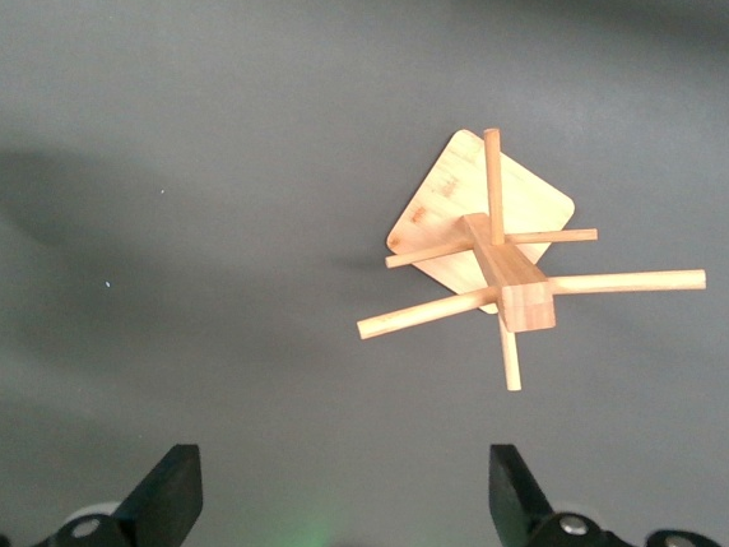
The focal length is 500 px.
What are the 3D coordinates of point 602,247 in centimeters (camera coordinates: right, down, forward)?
(27.4, -2.9, 56.4)

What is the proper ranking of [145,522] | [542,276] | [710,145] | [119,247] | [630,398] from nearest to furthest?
1. [145,522]
2. [542,276]
3. [710,145]
4. [630,398]
5. [119,247]

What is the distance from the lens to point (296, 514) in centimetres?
68.9

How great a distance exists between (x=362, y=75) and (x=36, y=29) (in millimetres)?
399

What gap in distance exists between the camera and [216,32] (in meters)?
0.572

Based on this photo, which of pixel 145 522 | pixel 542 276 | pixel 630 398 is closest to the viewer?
pixel 145 522

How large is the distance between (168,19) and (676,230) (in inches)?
24.71

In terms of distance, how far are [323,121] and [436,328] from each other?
281 millimetres

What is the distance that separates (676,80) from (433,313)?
1.459 ft

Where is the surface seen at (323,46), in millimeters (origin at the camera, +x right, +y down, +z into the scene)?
(-47, -255, 560)

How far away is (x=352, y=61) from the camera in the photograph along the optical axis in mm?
559

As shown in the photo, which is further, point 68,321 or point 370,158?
point 68,321

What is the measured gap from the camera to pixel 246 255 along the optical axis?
622 millimetres

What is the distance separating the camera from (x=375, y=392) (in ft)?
2.087

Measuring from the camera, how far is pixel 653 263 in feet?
1.837

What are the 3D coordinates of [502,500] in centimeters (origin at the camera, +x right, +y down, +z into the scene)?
(3.8, 6.2, 13.2)

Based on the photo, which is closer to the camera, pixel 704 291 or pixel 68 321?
pixel 704 291

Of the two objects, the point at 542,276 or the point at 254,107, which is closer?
the point at 542,276

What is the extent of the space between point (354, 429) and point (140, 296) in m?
0.334

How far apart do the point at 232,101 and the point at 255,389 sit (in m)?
0.365

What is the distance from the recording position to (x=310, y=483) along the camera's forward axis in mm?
676

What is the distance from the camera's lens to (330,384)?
64.2 cm

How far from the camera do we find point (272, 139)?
589mm
